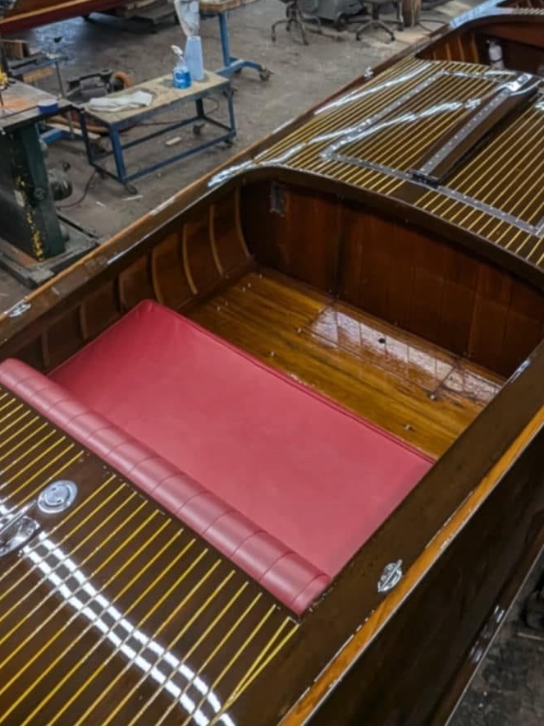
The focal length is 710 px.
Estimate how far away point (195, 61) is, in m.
4.484
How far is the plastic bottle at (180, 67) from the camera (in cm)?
443.4
